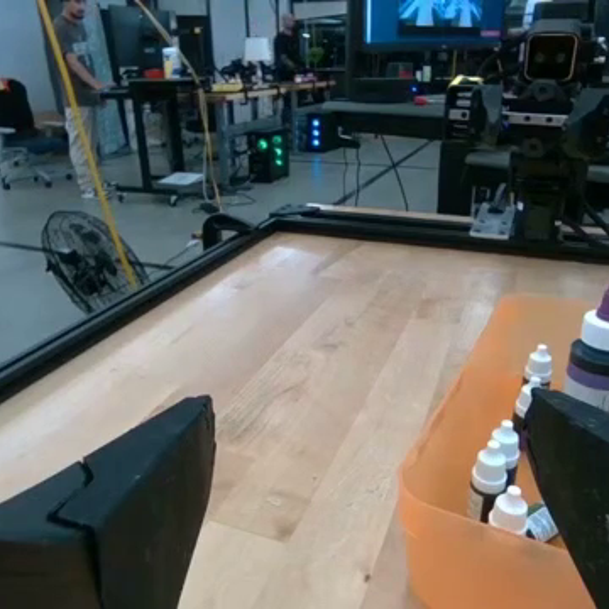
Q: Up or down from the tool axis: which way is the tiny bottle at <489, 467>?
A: down
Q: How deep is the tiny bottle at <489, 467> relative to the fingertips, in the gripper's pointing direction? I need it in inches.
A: 5.6 in
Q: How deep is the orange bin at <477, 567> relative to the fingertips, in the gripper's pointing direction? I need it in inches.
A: 3.1 in
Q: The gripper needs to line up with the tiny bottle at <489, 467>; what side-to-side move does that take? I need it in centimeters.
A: right by 8.0 cm
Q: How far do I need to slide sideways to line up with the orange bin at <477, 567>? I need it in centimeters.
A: right by 5.7 cm
